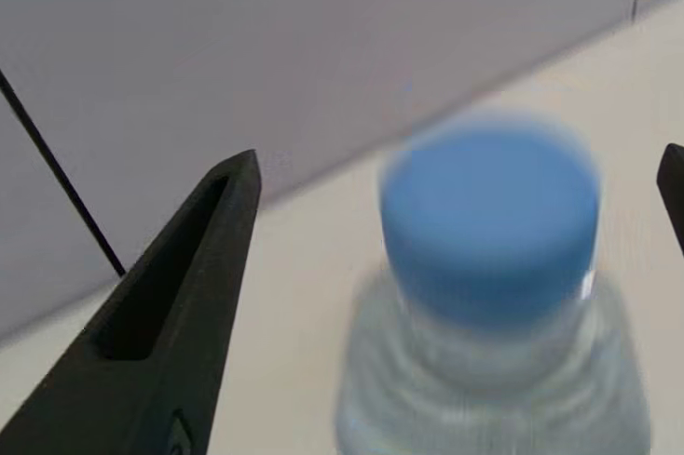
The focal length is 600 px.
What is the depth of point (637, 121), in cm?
39.1
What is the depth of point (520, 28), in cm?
40.5
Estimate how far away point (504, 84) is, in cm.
42.7
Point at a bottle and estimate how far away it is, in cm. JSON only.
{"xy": [492, 408], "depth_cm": 25.1}
